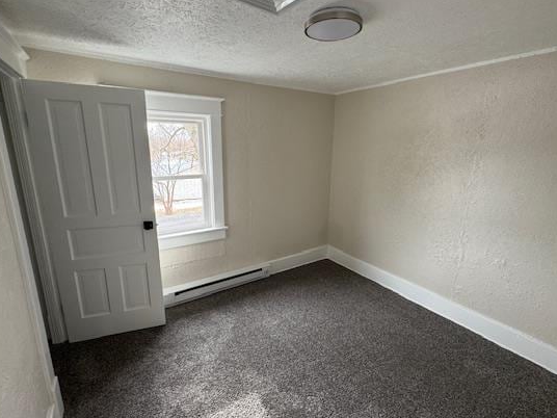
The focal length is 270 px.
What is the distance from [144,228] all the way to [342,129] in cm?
251

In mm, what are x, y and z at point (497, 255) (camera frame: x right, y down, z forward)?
(1757, 371, 2154)

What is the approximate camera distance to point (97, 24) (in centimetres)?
157

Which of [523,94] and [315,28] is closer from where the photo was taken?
[315,28]

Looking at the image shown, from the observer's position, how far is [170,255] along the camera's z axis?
8.96 feet

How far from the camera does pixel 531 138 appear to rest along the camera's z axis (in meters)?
1.89

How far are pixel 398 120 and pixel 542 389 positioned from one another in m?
2.38

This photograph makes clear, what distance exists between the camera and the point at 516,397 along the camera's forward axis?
1710 mm

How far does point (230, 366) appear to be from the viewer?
198 centimetres

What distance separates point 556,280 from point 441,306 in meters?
0.91

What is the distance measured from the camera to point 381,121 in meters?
2.93

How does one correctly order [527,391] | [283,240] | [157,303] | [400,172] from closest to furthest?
[527,391] < [157,303] < [400,172] < [283,240]

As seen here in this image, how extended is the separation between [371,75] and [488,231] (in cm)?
169

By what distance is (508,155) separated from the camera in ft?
6.60

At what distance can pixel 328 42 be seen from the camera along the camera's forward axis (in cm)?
172

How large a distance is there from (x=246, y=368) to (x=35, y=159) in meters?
2.04

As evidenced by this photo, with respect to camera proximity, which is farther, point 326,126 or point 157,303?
point 326,126

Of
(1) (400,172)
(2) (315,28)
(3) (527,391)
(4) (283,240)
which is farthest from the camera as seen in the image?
(4) (283,240)

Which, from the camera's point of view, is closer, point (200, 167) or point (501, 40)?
point (501, 40)

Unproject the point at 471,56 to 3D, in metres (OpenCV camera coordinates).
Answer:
(1.41, -1.11, 1.97)

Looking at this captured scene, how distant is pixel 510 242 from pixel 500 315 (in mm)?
612

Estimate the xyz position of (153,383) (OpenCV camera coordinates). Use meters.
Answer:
(-0.83, 1.16, 1.84)

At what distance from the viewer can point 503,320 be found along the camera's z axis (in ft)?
7.09
